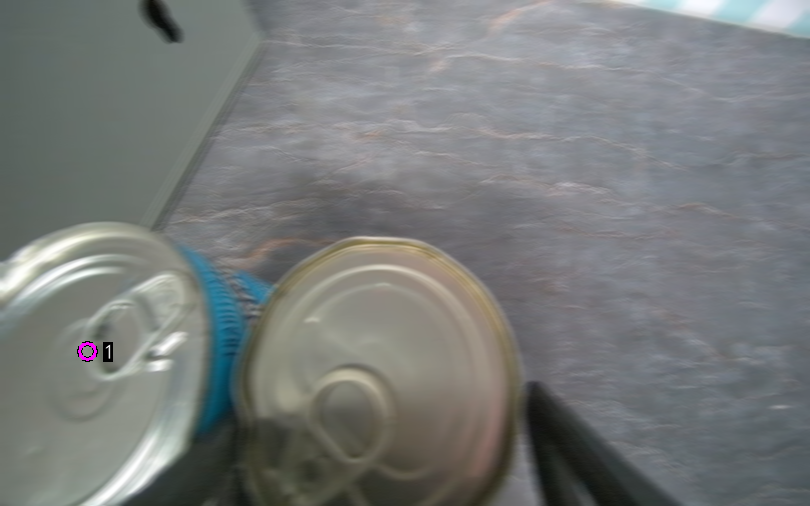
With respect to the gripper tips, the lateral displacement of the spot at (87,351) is 3 inches left.
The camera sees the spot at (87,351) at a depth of 3 inches.
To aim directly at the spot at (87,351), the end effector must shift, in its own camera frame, up.
